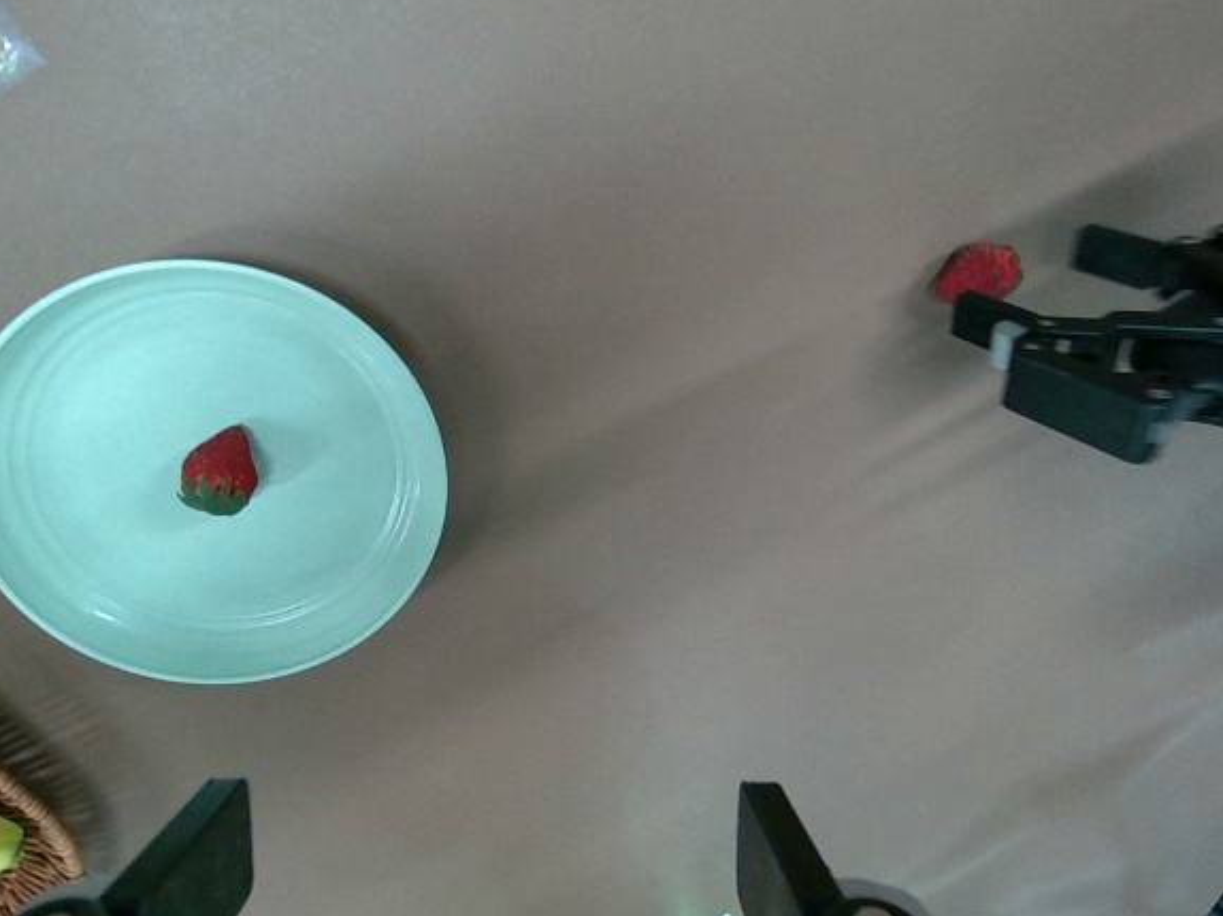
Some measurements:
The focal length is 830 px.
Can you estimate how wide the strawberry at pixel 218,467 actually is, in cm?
2.9 centimetres wide.
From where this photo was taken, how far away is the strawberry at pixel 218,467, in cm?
I'd say 34.6 centimetres.
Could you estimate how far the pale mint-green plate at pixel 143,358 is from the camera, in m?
It's about 0.345 metres away.
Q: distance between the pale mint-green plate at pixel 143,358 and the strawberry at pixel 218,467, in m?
Just about 0.055 metres.
